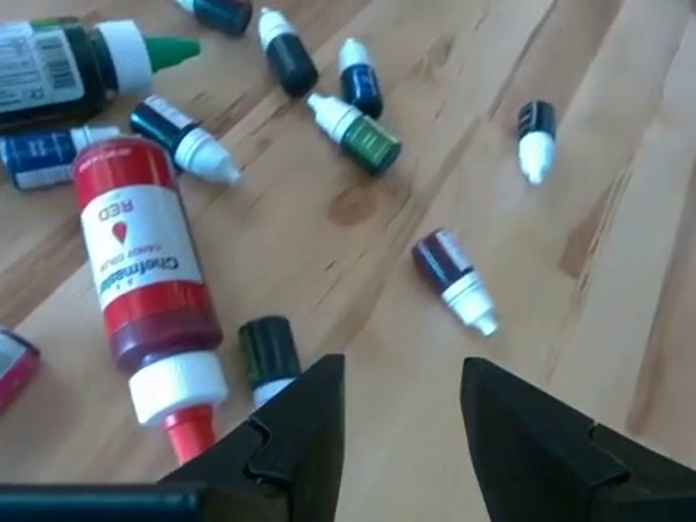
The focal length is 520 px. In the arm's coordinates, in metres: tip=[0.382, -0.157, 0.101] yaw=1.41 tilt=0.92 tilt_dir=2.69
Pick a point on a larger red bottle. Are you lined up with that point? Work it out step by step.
Larger red bottle: pixel (146, 263)
Going straight down, the gripper lands at: (302, 466)
Error right in the picture ≈ -0.062 m
Error up in the picture ≈ 0.053 m
Picture right, in the arm's axes = (cos(yaw), sin(yaw)) = (cos(1.41), sin(1.41)) = (0.160, 0.987)
Picture up, in the arm's axes = (-sin(yaw), cos(yaw)) = (-0.987, 0.160)
Move = error right * picture right + error up * picture up = -0.062 * (0.160, 0.987) + 0.053 * (-0.987, 0.160) = (-0.062, -0.053) m
Goal = tip + move = (0.382, -0.157) + (-0.062, -0.053) = (0.320, -0.210) m
Distance to move = sqrt((-0.062)^2 + (-0.053)^2) = 0.082 m
Lined up (within 0.02 m)? 0.082 >= 0.02, so no
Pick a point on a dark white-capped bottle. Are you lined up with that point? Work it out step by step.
Dark white-capped bottle: pixel (269, 348)
Going straight down, the gripper lands at: (302, 466)
Error right in the picture ≈ -0.018 m
Error up in the picture ≈ 0.037 m
Picture right, in the arm's axes = (cos(yaw), sin(yaw)) = (cos(1.41), sin(1.41)) = (0.160, 0.987)
Picture up, in the arm's axes = (-sin(yaw), cos(yaw)) = (-0.987, 0.160)
Move = error right * picture right + error up * picture up = -0.018 * (0.160, 0.987) + 0.037 * (-0.987, 0.160) = (-0.039, -0.012) m
Goal = tip + move = (0.382, -0.157) + (-0.039, -0.012) = (0.343, -0.169) m
Distance to move = sqrt((-0.039)^2 + (-0.012)^2) = 0.041 m
Lined up (within 0.02 m)? 0.041 >= 0.02, so no
